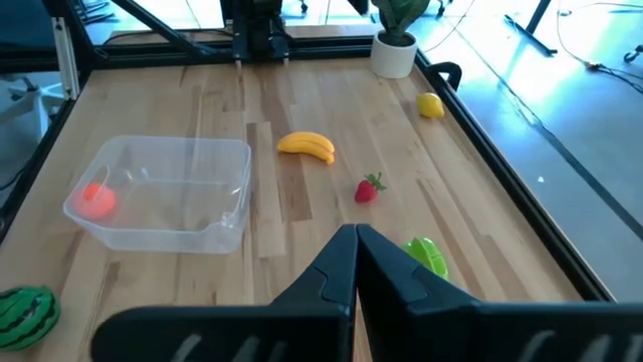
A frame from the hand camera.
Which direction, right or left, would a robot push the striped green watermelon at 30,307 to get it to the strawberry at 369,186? right
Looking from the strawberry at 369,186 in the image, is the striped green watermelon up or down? down
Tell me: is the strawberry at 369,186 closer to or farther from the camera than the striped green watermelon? farther
